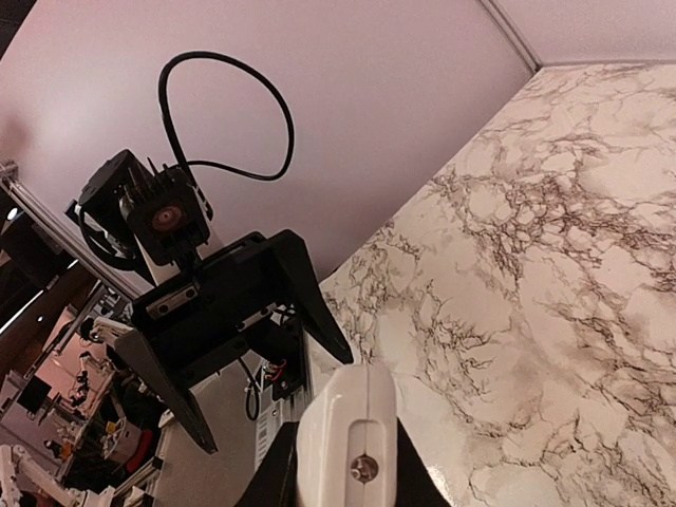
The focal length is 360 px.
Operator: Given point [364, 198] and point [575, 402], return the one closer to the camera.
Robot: point [575, 402]
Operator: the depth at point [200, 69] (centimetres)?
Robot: 61.3
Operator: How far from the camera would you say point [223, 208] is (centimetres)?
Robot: 72.1
